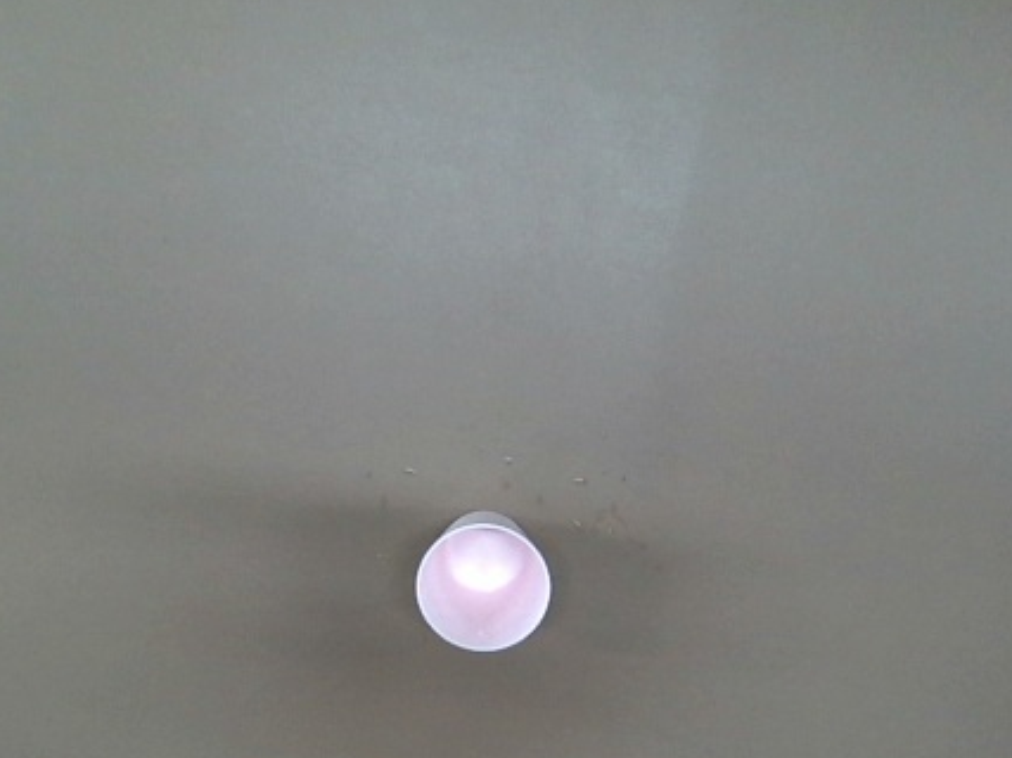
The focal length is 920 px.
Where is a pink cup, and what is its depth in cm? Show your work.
Location: (482, 586)
Opposite edges: (436, 539), (530, 633)
Size in the image = √((530 − 436)² + (633 − 539)²) = 133 px
Real size ≈ 8.5 cm
Depth = focal length × real size / size in the image = 920 × 8.5 / 133 = 58.8 cm
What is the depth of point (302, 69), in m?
0.555
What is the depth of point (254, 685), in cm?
63.2
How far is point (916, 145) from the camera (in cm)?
55.4
